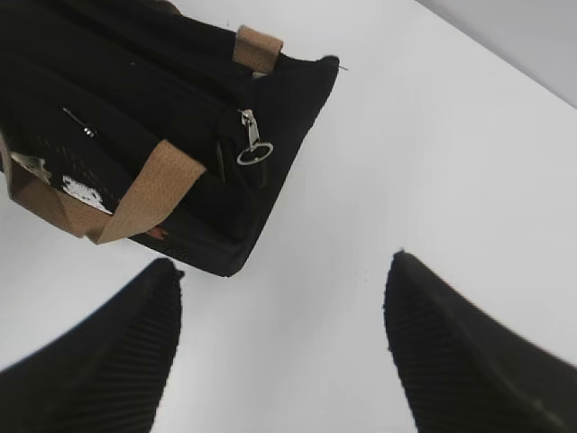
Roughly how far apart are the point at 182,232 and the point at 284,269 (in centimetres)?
14.9

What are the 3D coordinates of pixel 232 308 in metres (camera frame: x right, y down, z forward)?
(-0.053, 0.097, 0.399)

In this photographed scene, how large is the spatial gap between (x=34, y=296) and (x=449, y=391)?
0.380m

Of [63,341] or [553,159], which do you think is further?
[553,159]

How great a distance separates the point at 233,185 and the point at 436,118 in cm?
30.8

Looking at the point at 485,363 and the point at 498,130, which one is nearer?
the point at 485,363

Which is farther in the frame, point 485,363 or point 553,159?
point 553,159

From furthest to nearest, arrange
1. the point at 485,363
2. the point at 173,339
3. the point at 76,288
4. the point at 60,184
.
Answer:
the point at 76,288 → the point at 60,184 → the point at 173,339 → the point at 485,363

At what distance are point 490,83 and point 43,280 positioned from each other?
480mm

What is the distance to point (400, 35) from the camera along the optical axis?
0.475 m

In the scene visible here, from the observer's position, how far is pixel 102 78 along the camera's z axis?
21.7 cm

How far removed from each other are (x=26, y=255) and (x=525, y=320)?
0.469 meters

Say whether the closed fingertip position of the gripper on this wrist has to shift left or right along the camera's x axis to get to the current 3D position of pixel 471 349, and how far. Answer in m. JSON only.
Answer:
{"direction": "right", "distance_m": 0.032}

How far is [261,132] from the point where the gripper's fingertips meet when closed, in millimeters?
141

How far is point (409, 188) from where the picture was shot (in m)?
0.448

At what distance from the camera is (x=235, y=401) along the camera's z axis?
0.387 metres

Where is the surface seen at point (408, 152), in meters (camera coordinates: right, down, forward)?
(0.121, -0.049, 0.455)

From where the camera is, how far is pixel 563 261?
1.527ft

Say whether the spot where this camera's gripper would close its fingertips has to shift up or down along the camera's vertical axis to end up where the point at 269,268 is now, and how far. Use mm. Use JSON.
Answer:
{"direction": "down", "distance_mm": 38}

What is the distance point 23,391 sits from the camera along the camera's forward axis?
6.4cm

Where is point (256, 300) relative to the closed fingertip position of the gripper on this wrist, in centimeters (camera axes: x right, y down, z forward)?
(-3.0, 6.6, 28.3)

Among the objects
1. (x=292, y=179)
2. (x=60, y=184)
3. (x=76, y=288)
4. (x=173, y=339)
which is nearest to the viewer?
(x=173, y=339)

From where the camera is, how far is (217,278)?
1.314 ft

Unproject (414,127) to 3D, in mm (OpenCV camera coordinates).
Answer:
(128, -75, 460)

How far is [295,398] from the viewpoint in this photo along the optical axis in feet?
1.301

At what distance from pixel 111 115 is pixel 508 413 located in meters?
0.216

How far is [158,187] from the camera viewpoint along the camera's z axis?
0.235 meters
